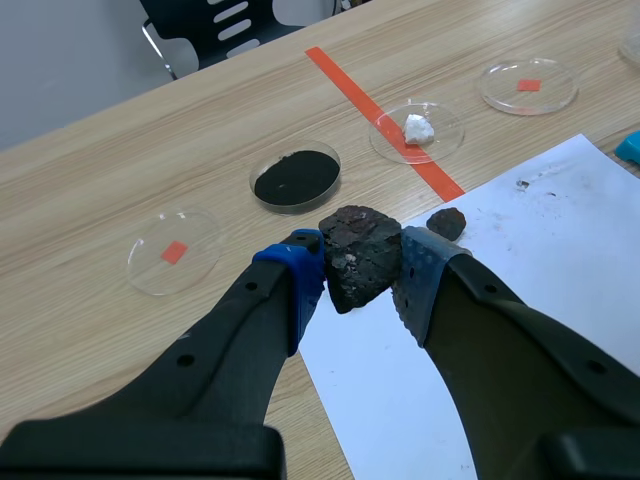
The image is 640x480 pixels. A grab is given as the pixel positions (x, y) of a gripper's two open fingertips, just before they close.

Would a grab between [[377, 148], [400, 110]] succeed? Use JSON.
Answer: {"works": false, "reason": "misses"}

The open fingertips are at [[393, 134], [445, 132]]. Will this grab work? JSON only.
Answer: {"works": true}

